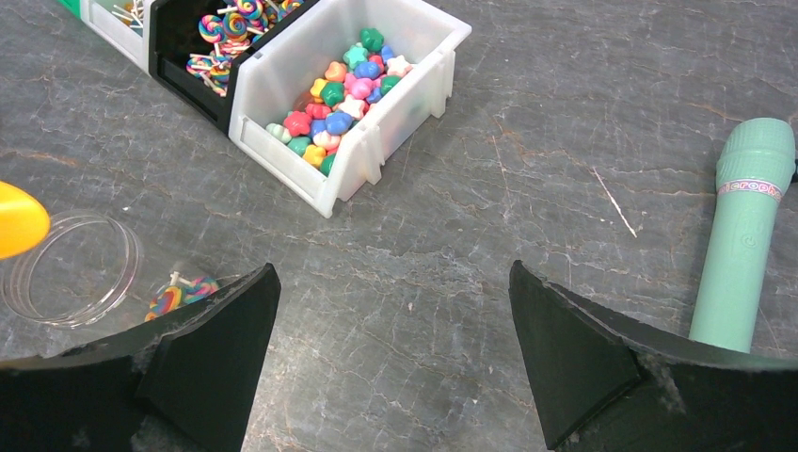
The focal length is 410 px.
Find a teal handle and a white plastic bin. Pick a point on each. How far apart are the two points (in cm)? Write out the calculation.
Teal handle: at (758, 155), depth: about 29.8 cm
White plastic bin: at (422, 32), depth: about 34.6 cm
Gap across the image: about 26.9 cm
Depth gap = 34.6 - 29.8 = 4.8 cm
Distance = sqrt(gap across the image^2 + depth gap^2) = sqrt(26.9^2 + 4.8^2) = 27.3 cm
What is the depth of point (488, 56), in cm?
40.5
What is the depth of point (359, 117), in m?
0.35
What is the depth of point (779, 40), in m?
0.39
